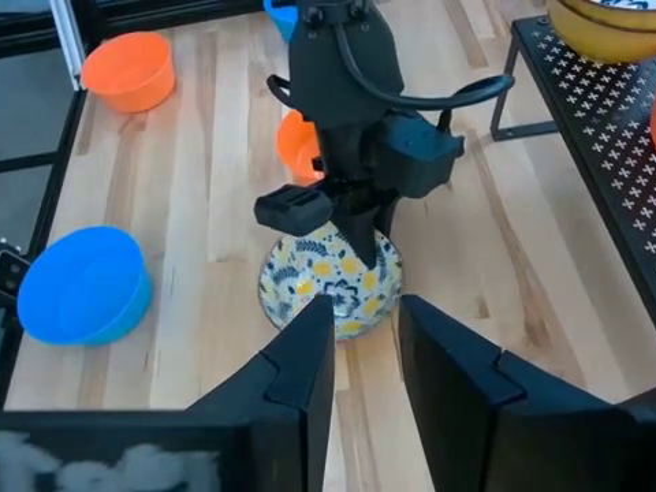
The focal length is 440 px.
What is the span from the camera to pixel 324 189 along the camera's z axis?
1.103 ft

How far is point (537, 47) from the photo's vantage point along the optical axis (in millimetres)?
358

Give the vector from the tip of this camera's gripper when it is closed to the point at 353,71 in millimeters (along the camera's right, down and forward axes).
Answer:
(1, -110, 125)

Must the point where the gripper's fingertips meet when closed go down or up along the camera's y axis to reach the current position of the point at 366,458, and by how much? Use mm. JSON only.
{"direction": "down", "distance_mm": 149}

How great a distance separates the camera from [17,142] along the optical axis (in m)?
1.807

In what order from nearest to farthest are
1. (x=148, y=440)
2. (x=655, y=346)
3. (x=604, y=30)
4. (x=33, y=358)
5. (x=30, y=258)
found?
(x=148, y=440), (x=604, y=30), (x=655, y=346), (x=33, y=358), (x=30, y=258)

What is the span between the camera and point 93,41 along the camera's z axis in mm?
670

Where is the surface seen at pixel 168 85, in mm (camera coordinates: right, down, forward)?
(-209, -211, 583)

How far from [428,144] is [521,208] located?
187mm

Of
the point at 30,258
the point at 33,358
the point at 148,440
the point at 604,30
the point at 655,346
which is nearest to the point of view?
the point at 148,440

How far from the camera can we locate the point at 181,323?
0.427 meters

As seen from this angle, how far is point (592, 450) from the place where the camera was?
0.040 m

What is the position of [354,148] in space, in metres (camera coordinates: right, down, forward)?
(0.019, -0.071, 0.322)

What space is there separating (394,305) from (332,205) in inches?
5.06

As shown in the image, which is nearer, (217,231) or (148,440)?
(148,440)

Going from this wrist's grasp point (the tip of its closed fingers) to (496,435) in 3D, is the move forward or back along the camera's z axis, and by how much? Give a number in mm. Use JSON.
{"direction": "back", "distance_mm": 51}

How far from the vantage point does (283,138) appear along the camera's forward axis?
476 mm

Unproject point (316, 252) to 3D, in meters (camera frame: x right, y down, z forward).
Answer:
(-0.010, 0.005, 0.402)

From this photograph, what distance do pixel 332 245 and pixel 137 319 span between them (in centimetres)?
19.9

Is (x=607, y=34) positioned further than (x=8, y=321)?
No

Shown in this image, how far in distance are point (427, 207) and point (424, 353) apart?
385mm

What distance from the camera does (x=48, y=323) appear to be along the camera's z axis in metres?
0.420

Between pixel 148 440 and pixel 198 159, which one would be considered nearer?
pixel 148 440

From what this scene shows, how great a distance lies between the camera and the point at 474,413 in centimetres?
6.4

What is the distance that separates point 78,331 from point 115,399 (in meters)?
0.082

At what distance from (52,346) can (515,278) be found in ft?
1.459

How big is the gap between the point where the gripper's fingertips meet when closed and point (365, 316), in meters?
0.277
